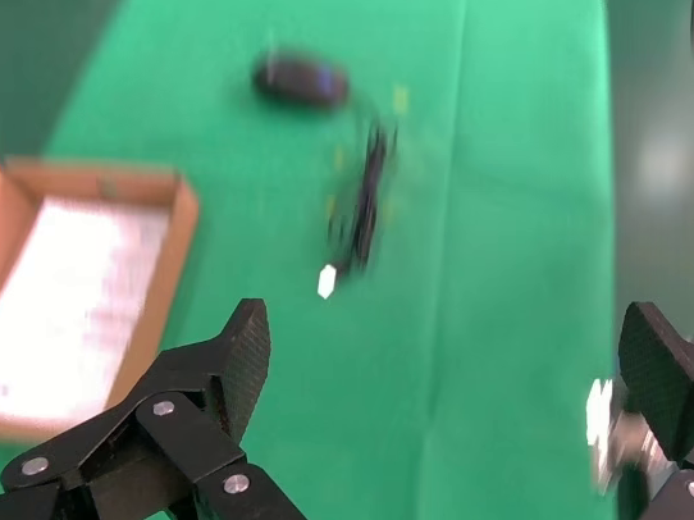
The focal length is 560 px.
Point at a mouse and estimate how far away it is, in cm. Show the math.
Pixel: (295, 78)
Opposite edges: (253, 71), (349, 88)
Apparent span = √((349 − 253)² + (88 − 71)²) = 97 px
True span ≈ 9.8 cm
Distance = focal length × true span ÷ apparent span = 560 × 9.8 ÷ 97 = 56.6 cm
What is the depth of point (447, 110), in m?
0.573
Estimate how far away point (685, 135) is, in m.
0.579
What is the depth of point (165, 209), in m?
0.518
